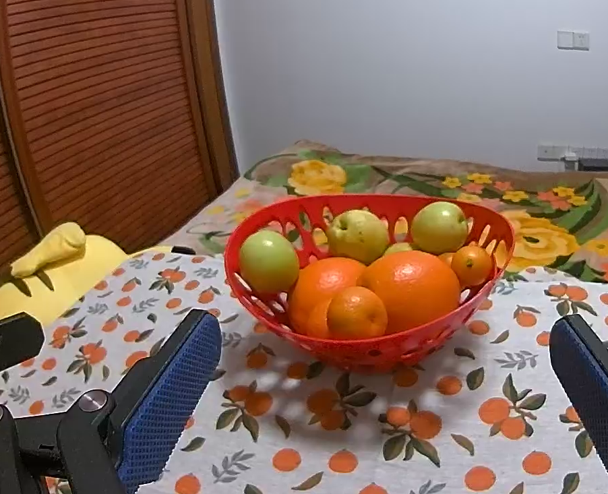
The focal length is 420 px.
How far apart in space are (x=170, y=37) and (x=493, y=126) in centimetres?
162.9

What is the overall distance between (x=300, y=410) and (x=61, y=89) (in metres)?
0.96

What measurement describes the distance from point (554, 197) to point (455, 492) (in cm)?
113.8

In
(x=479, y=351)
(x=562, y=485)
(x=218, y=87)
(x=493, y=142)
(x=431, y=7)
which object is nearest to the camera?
(x=562, y=485)

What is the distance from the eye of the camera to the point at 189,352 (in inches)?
4.08

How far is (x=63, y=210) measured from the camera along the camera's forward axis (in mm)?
921

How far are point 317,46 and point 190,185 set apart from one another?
1205 millimetres

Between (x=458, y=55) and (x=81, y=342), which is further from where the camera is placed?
(x=458, y=55)

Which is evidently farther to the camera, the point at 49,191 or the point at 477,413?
the point at 49,191

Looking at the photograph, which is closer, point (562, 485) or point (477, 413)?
point (562, 485)

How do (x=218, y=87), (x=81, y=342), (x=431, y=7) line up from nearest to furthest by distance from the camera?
(x=81, y=342) → (x=431, y=7) → (x=218, y=87)

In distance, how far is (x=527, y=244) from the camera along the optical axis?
91.9cm

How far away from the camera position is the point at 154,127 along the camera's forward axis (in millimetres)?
1194

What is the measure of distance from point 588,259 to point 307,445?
0.84m

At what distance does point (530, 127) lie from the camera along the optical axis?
1.86m

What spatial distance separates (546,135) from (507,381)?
2009 millimetres

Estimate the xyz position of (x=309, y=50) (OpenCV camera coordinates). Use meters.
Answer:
(-0.003, -1.075, 2.110)

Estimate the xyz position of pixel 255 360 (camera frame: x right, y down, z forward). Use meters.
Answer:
(-0.048, 0.107, 0.384)

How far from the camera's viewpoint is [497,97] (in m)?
1.85

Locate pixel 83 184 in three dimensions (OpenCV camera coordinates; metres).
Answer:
(-0.588, -0.143, 0.973)

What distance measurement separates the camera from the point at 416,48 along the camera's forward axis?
1886 mm

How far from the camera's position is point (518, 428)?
0.843 feet

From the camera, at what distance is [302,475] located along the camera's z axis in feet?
0.88
